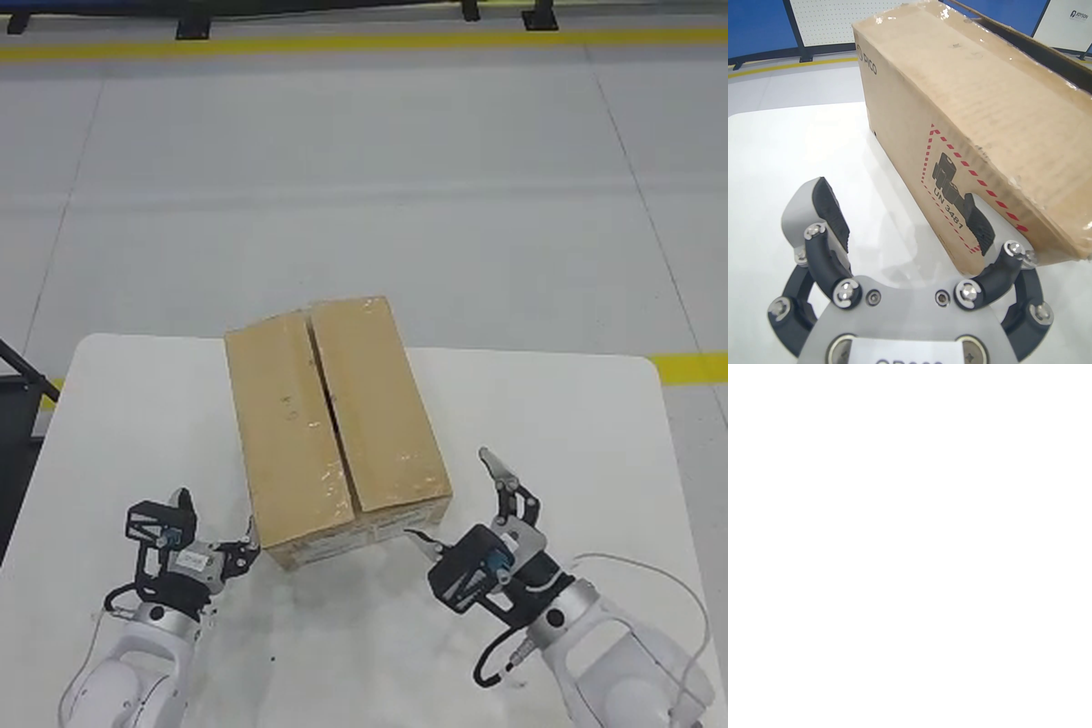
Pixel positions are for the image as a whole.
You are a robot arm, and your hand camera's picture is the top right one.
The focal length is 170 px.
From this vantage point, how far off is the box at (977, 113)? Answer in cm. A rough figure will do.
11 cm
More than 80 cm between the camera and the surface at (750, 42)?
yes
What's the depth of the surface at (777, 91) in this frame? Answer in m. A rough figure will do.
1.40 m
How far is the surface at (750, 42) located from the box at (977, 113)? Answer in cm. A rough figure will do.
242 cm
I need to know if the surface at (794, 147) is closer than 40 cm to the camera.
yes
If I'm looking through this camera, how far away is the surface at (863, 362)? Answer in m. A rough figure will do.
0.04 m
